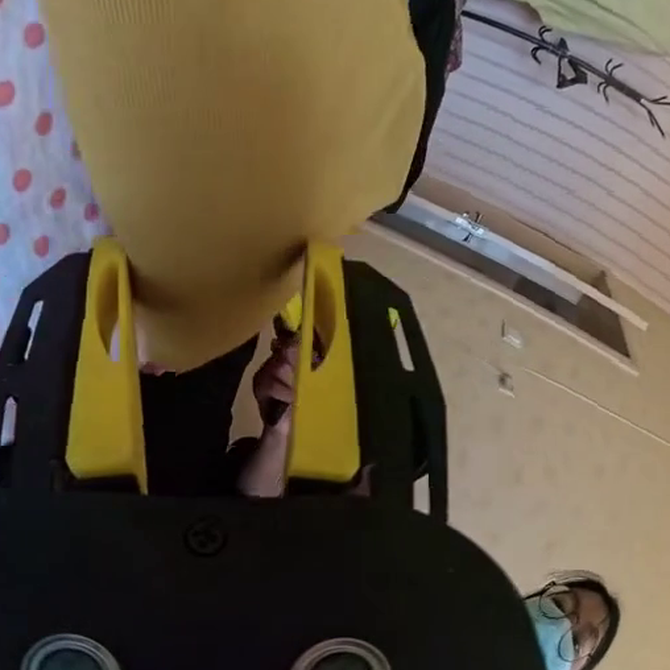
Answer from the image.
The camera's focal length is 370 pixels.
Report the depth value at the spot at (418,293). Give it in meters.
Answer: 1.4 m
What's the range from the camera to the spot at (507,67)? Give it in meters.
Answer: 1.6 m
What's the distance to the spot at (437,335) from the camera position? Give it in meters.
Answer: 1.3 m
